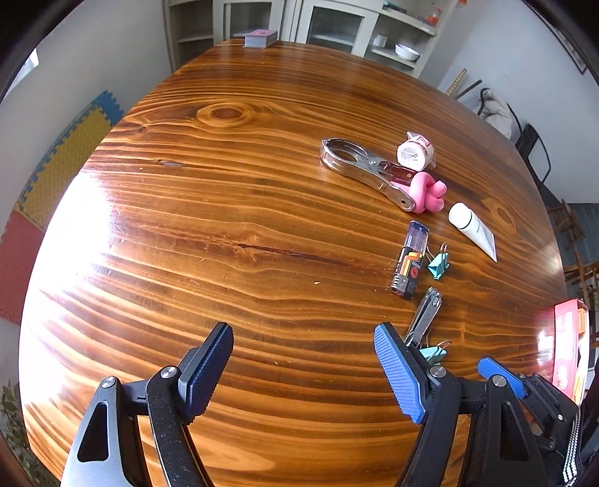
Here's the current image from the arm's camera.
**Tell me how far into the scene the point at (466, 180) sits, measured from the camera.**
27.9 centimeters.

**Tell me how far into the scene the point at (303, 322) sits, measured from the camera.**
17.1 centimeters.

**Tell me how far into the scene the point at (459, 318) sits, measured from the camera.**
19.4 centimeters.

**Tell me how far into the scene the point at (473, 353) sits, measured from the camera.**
18.3 centimeters.

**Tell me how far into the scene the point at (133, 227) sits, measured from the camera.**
17.4 centimeters.

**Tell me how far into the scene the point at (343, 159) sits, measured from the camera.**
21.0 centimeters.

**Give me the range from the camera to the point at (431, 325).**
18.6 centimeters.

